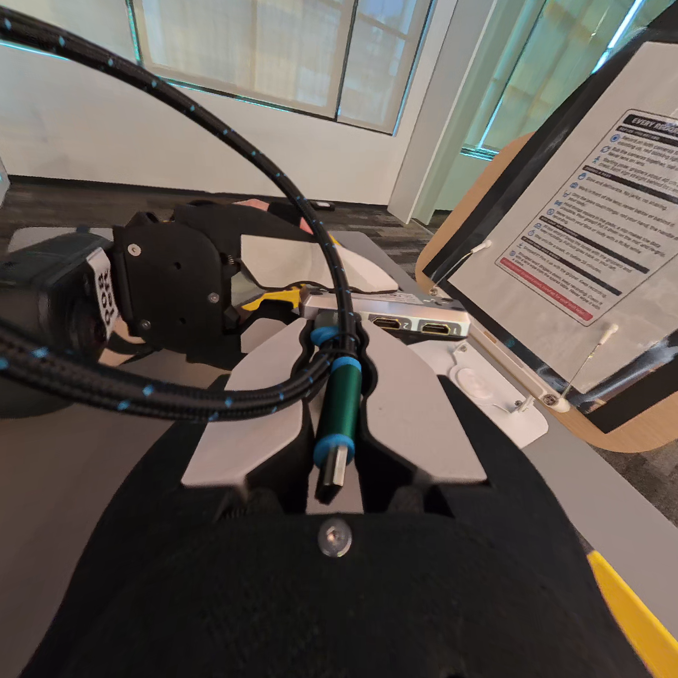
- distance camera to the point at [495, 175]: 377 mm
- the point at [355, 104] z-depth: 2699 mm
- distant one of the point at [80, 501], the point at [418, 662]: the point at [80, 501]
